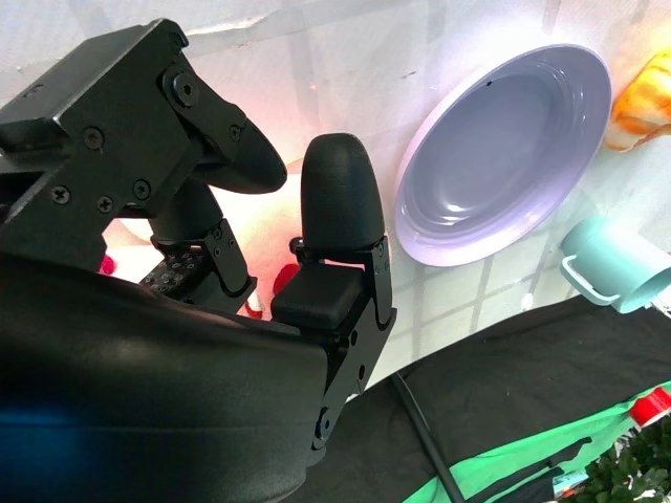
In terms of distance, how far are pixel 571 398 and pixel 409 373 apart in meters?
0.323

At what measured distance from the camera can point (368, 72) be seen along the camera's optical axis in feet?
0.855

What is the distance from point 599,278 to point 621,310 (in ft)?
0.125

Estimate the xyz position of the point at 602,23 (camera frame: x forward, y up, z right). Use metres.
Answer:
(0.313, 0.177, 0.202)

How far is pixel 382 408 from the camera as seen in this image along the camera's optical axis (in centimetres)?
84.7

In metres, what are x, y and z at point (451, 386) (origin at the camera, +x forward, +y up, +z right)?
(0.843, -0.269, 0.231)

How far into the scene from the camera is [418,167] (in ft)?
1.034

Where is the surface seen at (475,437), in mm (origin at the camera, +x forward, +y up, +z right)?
(777, -346, 259)

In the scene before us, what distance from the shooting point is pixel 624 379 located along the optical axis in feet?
2.743

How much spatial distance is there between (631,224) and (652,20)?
0.892 feet

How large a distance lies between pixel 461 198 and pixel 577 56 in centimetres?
13.4

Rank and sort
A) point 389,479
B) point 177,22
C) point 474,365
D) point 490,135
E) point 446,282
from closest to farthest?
point 177,22 → point 490,135 → point 446,282 → point 389,479 → point 474,365

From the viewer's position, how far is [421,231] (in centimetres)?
35.7

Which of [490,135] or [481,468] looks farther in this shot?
[481,468]

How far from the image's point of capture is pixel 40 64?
185mm

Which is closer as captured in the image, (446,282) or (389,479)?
(446,282)

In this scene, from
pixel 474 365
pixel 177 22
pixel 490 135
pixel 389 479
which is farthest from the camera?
pixel 474 365

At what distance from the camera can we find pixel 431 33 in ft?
0.859

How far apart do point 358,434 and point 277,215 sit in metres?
0.659

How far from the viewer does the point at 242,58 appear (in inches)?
8.76

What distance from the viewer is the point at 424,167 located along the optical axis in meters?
0.318

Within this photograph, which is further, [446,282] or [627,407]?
[627,407]

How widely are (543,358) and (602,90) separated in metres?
0.713
